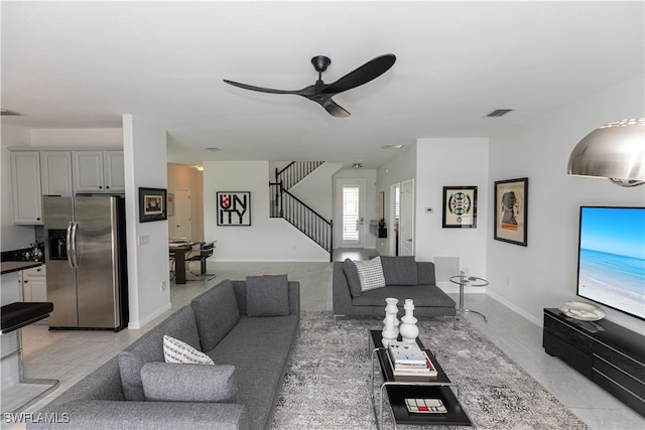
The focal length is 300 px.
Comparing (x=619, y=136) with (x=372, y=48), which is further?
(x=372, y=48)

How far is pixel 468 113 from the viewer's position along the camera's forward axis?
378 centimetres

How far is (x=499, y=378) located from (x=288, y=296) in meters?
2.17

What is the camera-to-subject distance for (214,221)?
835 centimetres

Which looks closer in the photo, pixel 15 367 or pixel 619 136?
pixel 619 136

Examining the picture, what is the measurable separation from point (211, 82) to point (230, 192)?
225 inches

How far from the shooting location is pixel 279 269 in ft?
24.6

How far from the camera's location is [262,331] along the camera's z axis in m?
2.81

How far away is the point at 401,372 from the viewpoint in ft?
6.95

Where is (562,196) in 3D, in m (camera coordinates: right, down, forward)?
(2.82, -0.21, 3.54)

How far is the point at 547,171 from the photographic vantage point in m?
3.80

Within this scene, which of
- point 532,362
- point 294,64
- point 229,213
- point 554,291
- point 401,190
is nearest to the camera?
point 294,64

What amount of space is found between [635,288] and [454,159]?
323cm

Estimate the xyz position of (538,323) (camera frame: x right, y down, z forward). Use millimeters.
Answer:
(2804, 1412, 3910)

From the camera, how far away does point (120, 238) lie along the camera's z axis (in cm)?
388

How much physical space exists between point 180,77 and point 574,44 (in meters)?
3.08

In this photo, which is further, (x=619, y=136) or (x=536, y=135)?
(x=536, y=135)

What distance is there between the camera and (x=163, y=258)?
4551 mm

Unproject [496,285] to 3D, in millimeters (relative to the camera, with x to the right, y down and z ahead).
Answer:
(2886, 1171, 5004)

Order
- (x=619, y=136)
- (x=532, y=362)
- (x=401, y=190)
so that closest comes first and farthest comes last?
(x=619, y=136) → (x=532, y=362) → (x=401, y=190)

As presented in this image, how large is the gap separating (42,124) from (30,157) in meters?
0.51

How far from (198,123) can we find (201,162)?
4.42m

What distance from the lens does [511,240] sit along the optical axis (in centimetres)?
450
